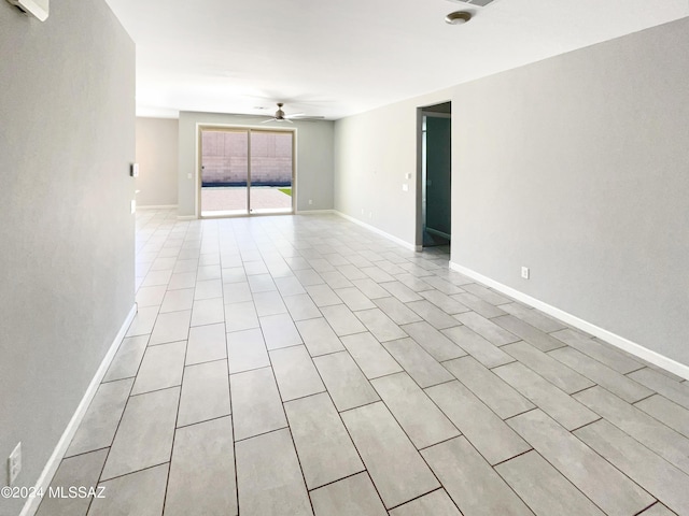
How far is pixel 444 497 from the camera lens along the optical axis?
1500 millimetres

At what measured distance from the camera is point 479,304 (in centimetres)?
370

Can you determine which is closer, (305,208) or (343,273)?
(343,273)

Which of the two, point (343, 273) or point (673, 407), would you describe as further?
point (343, 273)

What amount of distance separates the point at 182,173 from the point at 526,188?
753 cm

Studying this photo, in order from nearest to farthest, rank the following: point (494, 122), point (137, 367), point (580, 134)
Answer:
1. point (137, 367)
2. point (580, 134)
3. point (494, 122)

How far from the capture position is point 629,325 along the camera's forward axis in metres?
2.77

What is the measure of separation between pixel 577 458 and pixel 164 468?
195 centimetres

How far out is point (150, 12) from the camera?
2691 mm

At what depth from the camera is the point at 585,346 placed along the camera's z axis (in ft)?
9.34

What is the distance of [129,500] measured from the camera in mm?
1453

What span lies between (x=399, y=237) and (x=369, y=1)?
436 centimetres

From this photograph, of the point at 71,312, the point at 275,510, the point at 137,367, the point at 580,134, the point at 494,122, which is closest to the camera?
the point at 275,510

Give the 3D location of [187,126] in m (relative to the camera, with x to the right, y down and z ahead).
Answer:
(-3.63, -3.05, 8.23)

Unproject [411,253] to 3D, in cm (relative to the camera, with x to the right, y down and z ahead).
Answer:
(112, -8, 590)

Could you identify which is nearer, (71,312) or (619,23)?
(71,312)

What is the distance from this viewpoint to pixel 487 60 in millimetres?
3568

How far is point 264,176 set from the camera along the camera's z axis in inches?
384

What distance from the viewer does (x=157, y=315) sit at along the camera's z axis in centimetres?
334

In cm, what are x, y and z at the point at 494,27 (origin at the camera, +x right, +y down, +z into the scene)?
(117, -180, 277)

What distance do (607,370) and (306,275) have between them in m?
3.22

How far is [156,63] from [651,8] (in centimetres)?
458

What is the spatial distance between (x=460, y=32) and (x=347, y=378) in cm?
288
